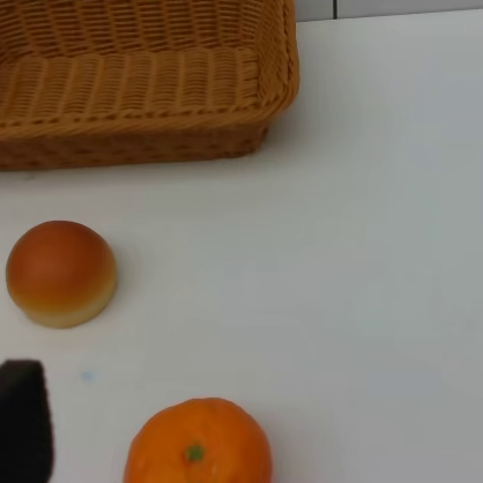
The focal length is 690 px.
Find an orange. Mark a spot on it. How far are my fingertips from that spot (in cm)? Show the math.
Where the fingertips would meet: pixel (318, 389), depth: about 12.0 cm
Orange: pixel (199, 441), depth: about 32.3 cm
Forward = object depth - fingertip depth = 32.3 - 12.0 = 20.3 cm
Right of the fingertips: about -4.7 cm
Down from the fingertips: about 7.6 cm
Total distance = sqrt(forward^2 + right^2 + down^2) = sqrt(20.3^2 + (-4.7)^2 + 7.6^2) = 22.2 cm
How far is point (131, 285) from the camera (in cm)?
47.5
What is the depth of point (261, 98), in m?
0.590
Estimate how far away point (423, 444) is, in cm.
38.7
